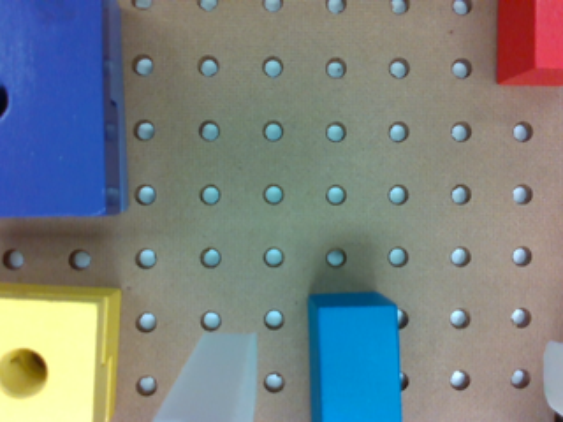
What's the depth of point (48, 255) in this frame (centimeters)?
21.2 cm
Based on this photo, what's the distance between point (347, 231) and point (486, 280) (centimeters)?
6.0 cm
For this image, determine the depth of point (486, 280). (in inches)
8.7 in
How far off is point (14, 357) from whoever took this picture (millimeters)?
195 mm
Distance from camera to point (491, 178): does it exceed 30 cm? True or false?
false
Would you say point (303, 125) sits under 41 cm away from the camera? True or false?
true
